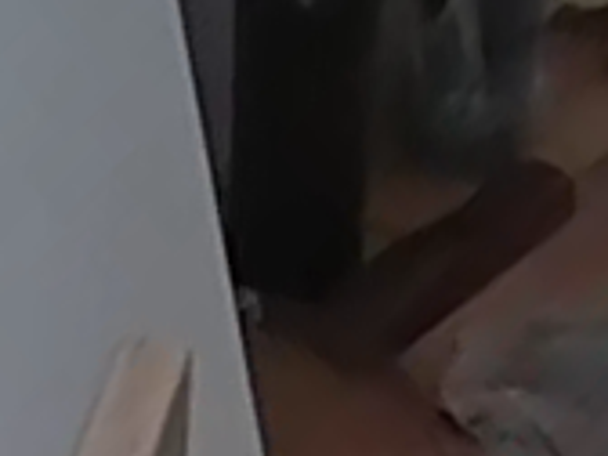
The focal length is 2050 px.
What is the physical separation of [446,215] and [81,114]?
15.55 inches

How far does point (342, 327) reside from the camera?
1188mm

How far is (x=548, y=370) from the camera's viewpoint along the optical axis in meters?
1.15

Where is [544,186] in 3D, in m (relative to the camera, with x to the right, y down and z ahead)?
(0.147, -0.026, 1.248)

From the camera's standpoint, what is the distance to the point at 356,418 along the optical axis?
107.7 centimetres

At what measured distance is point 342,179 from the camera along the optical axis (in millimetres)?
1173

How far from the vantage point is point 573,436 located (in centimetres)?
108.8

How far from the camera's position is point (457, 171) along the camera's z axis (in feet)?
4.23

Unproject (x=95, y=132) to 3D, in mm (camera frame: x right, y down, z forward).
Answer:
(-87, -40, 874)

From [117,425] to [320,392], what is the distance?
1.749ft

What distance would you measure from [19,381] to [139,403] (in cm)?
35.7

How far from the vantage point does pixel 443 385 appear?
1.13 meters

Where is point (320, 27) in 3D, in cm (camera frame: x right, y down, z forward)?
(0.9, -10.6, 109.3)

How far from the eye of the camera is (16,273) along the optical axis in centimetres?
88.9

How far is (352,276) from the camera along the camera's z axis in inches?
46.76

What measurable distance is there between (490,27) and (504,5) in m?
0.02
